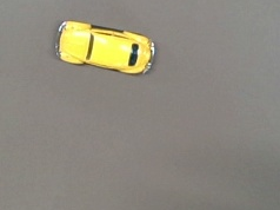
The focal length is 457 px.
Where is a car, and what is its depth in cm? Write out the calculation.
Position in the image: (106, 47)
Edges: (58, 39), (153, 57)
Span in the image = √((153 − 58)² + (57 − 39)²) = 97 px
Real span ≈ 10.8 cm
Depth = focal length × real span ÷ span in the image = 457 × 10.8 ÷ 97 = 50.9 cm
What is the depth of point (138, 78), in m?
0.54
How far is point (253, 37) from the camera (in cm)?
52.9
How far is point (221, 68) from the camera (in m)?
0.54
